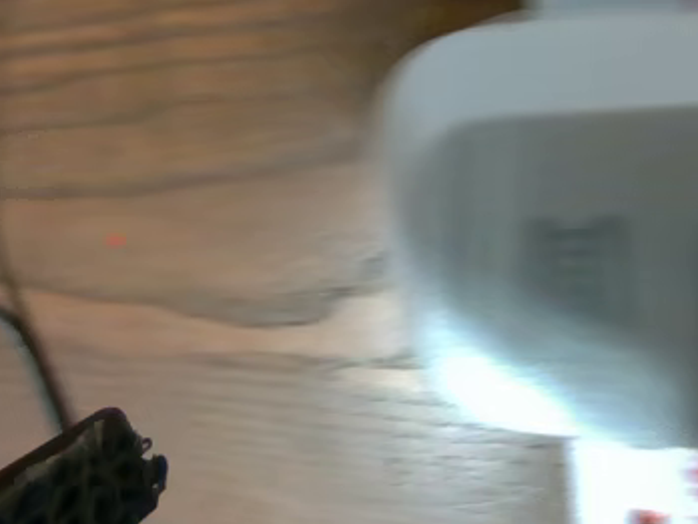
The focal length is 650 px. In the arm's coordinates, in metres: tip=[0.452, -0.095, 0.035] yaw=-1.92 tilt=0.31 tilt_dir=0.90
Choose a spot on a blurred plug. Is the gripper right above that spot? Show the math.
Blurred plug: at (608, 185)
Spot straight below the gripper: (505, 299)
Offset right in the image ~ 0.021 m
Offset up in the image ~ 0.045 m
Image right, in the arm's axes = (cos(yaw), sin(yaw)) = (cos(-1.92), sin(-1.92)) = (-0.342, -0.940)
Image up, in the arm's axes = (-sin(yaw), cos(yaw)) = (0.940, -0.342)
Move = offset right * image right + offset up * image up = 0.021 * (-0.342, -0.940) + 0.045 * (0.940, -0.342) = (0.035, -0.035) m
New position = tip + move = (0.452, -0.095) + (0.035, -0.035) = (0.487, -0.130) m
Length of the move = sqrt(0.035**2 + (-0.035)**2) = 0.049 m
Lined up (within 0.02 m)? 0.049 >= 0.02, so no
